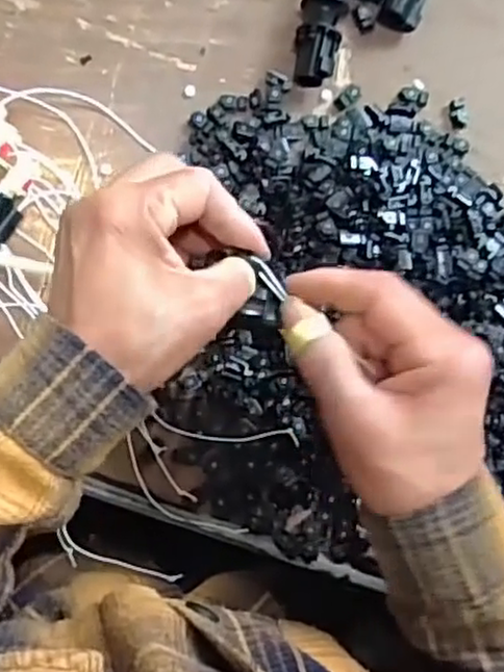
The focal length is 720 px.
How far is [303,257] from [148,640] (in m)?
0.213

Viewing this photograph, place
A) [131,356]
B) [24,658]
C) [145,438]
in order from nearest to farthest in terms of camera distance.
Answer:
1. [24,658]
2. [131,356]
3. [145,438]

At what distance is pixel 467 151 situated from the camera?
0.413 meters

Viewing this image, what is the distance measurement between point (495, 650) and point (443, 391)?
103 mm

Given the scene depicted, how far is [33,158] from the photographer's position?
383 millimetres

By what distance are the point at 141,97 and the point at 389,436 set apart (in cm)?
23.8

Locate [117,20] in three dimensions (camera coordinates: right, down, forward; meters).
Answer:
(-0.075, -0.174, 0.404)

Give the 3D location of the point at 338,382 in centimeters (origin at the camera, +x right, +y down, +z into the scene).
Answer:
(3.3, 1.8, 28.4)

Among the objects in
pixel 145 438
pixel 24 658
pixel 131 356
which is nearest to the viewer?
pixel 24 658

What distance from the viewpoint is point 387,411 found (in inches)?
10.93

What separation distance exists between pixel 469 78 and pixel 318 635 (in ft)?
1.007

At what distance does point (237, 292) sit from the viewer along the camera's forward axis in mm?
291

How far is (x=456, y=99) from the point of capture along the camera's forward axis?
1.368 ft

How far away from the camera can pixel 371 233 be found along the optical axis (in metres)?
0.389

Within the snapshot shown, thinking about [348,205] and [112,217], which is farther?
[348,205]

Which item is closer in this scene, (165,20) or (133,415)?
(133,415)

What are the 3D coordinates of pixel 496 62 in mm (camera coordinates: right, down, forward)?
(135, -152, 428)

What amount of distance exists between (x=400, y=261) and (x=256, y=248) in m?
0.110

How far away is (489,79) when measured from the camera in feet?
1.393

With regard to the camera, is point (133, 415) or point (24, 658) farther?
point (133, 415)

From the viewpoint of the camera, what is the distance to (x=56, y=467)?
0.837 feet

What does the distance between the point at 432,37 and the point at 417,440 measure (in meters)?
0.254

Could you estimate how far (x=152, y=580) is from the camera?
0.358 m
